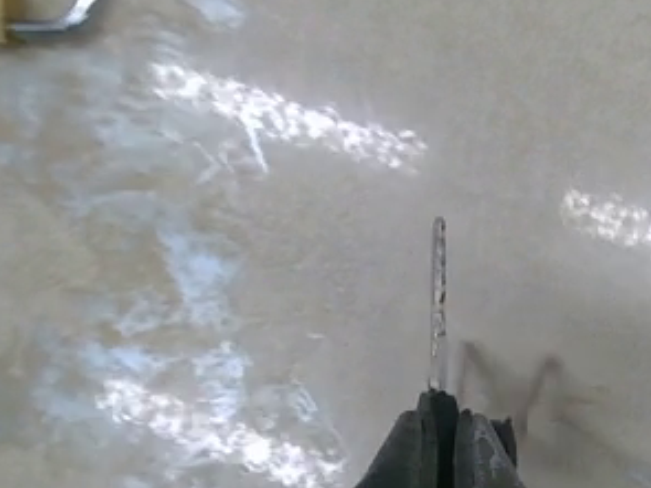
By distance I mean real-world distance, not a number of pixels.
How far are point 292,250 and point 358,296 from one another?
0.022 meters

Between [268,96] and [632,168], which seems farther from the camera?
[268,96]

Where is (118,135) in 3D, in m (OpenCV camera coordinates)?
(-0.057, -0.029, 0.257)

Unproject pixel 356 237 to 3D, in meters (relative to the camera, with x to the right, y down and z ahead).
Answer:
(0.009, -0.001, 0.231)

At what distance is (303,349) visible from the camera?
234mm

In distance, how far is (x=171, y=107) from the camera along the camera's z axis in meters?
0.252

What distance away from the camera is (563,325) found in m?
0.211

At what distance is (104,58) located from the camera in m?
0.260

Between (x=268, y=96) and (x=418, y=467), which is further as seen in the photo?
(x=268, y=96)

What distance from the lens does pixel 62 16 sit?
264 millimetres

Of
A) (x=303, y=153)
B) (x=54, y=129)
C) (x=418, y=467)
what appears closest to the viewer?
(x=418, y=467)

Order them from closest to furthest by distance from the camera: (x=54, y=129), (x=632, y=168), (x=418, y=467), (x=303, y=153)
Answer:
(x=418, y=467)
(x=632, y=168)
(x=303, y=153)
(x=54, y=129)

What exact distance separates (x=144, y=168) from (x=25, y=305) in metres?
0.053

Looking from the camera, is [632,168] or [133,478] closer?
[632,168]

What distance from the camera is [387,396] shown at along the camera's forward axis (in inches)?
8.86

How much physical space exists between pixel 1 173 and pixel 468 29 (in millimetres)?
141

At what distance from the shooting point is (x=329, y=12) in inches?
9.40

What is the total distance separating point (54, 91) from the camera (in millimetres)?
265

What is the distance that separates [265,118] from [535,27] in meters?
0.075

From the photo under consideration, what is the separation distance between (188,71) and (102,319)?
7.3 cm

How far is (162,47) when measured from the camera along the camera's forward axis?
0.835 feet

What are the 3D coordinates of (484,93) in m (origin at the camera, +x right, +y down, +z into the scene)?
(0.041, -0.038, 0.223)

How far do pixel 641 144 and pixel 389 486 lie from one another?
0.449 ft
